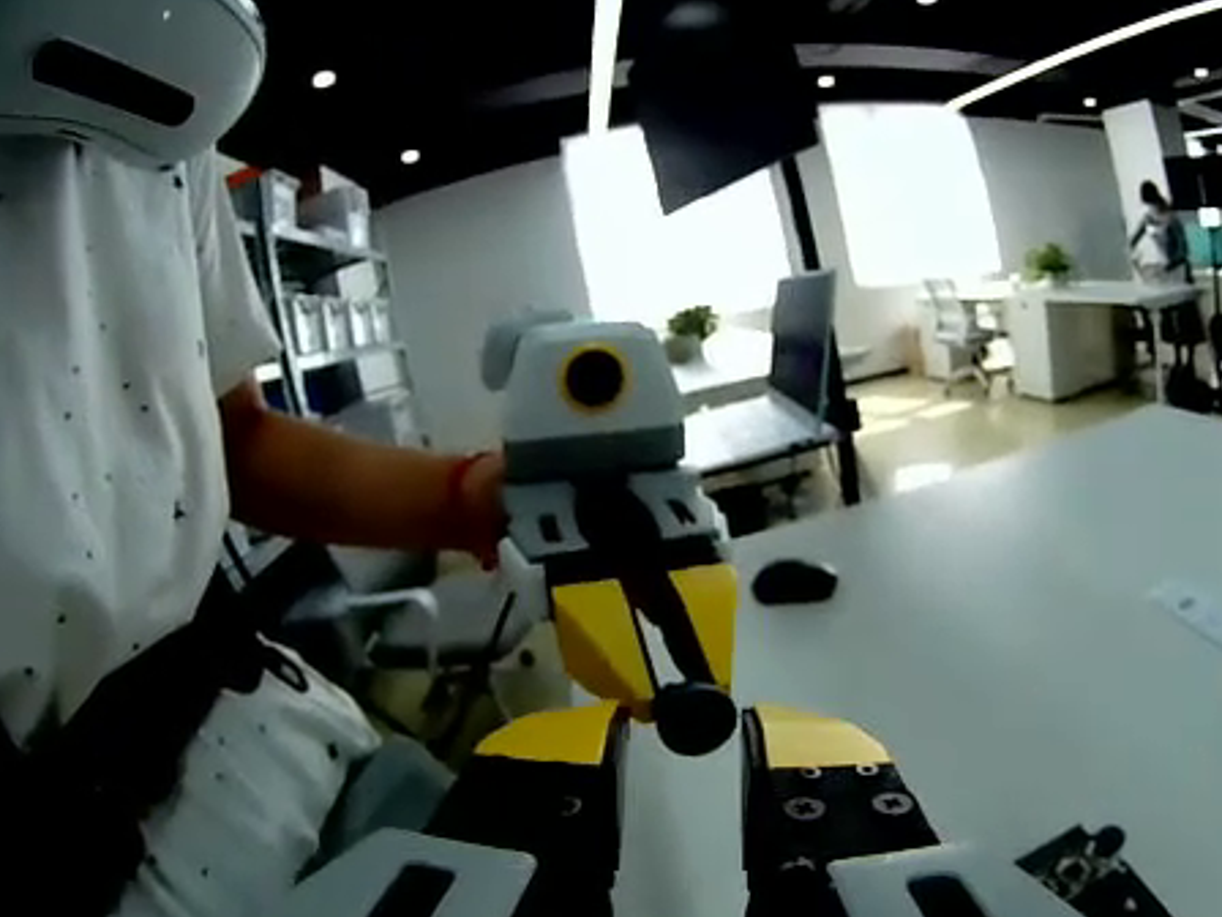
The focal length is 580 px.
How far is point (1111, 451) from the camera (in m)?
0.766
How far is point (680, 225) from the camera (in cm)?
425.6
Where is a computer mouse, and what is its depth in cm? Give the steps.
Location: (792, 579)
Edge pixels: (754, 582), (836, 582)
Size in the image = 836 - 754 = 82 px
Real size: about 9.3 cm
Depth = focal length * real size / size in the image = 580 * 9.3 / 82 = 65.8 cm
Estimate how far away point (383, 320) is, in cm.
273.0
